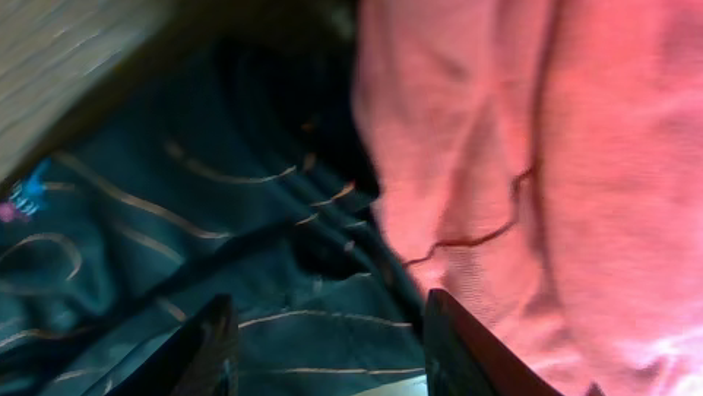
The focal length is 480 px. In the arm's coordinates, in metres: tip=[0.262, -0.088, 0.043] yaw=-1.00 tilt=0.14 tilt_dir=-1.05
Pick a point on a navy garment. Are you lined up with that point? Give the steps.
Navy garment: at (200, 203)
Where the gripper would land: (307, 222)
Error right in the picture ~ -0.029 m
Error up in the picture ~ 0.005 m
Picture right, in the arm's axes = (cos(yaw), sin(yaw)) = (cos(-1.00), sin(-1.00)) = (0.540, -0.841)
Picture up, in the arm's axes = (-sin(yaw), cos(yaw)) = (0.841, 0.540)
Move = error right * picture right + error up * picture up = -0.029 * (0.540, -0.841) + 0.005 * (0.841, 0.540) = (-0.011, 0.027) m
Goal = tip + move = (0.262, -0.088) + (-0.011, 0.027) = (0.251, -0.061) m
Distance to move = sqrt((-0.011)**2 + 0.027**2) = 0.029 m
Lined up (within 0.02 m)? 0.029 >= 0.02, so no
